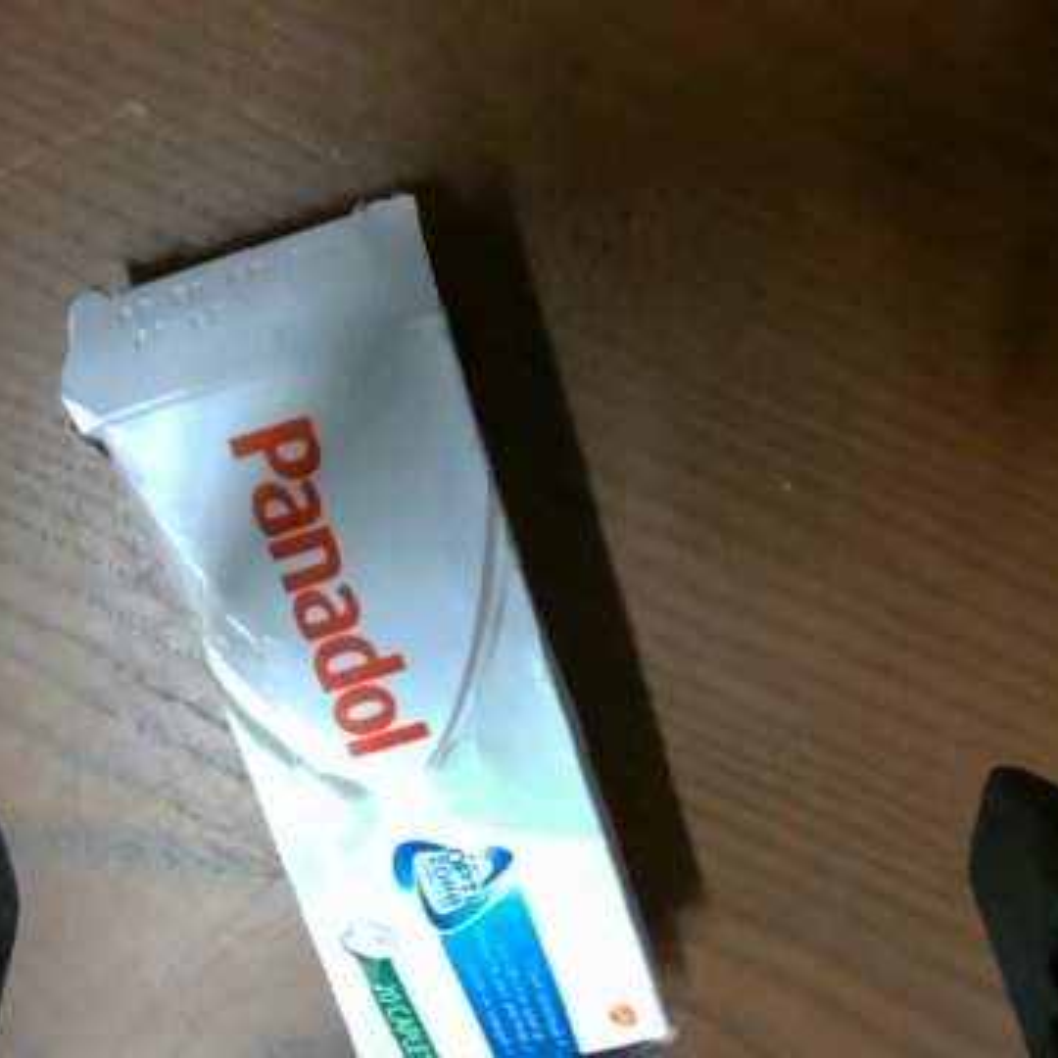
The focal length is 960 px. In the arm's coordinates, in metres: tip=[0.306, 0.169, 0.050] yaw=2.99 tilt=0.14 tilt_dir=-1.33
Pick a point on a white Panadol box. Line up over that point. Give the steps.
White Panadol box: at (383, 747)
Where the gripper would land: (490, 707)
Gap right in the picture: about -0.014 m
Gap up in the picture: about -0.006 m
Picture right, in the arm's axes = (cos(yaw), sin(yaw)) = (cos(2.99), sin(2.99)) = (-0.989, 0.151)
Picture up, in the arm's axes = (-sin(yaw), cos(yaw)) = (-0.151, -0.989)
Move = gap right * picture right + gap up * picture up = -0.014 * (-0.989, 0.151) + (-0.006) * (-0.151, -0.989) = (0.015, 0.004) m
Target = tip + move = (0.306, 0.169) + (0.015, 0.004) = (0.321, 0.173) m
Length of the move = sqrt(0.015^2 + 0.004^2) = 0.016 m
Lined up before the move (within 0.02 m)? 0.016 < 0.02, so yes
